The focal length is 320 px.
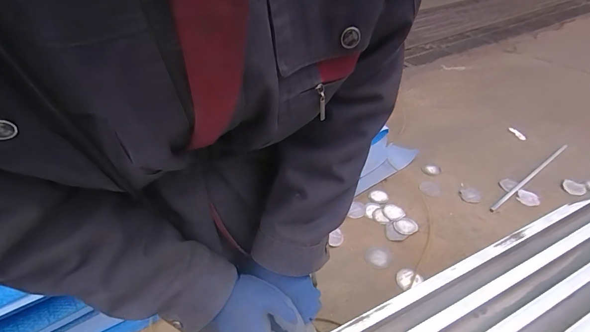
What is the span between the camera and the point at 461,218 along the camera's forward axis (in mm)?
1566

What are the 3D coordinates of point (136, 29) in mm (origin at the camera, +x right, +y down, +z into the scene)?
(-79, -68, 159)

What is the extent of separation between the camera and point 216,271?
38.2cm

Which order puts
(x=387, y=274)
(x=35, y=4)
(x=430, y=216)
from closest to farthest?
(x=35, y=4)
(x=387, y=274)
(x=430, y=216)

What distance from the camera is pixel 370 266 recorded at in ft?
4.52

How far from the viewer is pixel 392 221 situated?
5.053 feet

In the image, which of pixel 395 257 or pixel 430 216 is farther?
pixel 430 216

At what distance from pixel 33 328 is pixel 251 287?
1.14 meters

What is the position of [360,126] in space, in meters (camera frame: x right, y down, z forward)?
(0.077, -0.046, 0.377)

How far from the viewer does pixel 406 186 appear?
1706 mm

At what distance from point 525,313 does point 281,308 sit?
412 mm

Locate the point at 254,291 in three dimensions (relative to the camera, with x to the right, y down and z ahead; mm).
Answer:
(-50, 156, 398)

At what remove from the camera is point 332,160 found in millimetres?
375

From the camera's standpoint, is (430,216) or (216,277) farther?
(430,216)

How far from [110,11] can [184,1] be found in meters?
0.04

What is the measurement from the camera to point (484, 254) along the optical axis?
60.6 centimetres

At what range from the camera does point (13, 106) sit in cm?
18.5

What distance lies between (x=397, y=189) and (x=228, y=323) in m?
1.44

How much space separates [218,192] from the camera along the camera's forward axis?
39.8 centimetres

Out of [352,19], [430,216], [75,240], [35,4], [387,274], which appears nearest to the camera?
[35,4]

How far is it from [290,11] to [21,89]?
168mm

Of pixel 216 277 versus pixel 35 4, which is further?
pixel 216 277

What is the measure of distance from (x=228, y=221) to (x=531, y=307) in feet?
1.64
